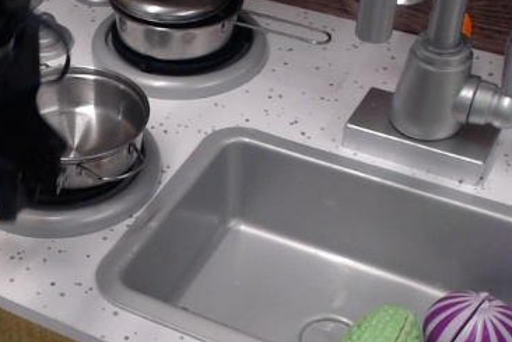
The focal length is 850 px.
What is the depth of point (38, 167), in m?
0.434
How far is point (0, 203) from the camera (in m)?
0.456
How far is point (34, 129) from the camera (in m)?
0.424
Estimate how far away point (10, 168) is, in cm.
42.9
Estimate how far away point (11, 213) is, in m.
0.458
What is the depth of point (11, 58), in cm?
41.0
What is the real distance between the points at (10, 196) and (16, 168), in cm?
2.2
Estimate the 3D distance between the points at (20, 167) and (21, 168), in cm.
0.2
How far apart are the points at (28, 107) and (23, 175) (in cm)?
3.5
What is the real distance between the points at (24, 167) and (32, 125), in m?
0.022
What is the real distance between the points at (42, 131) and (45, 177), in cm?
2.4
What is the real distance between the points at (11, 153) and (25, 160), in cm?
0.8
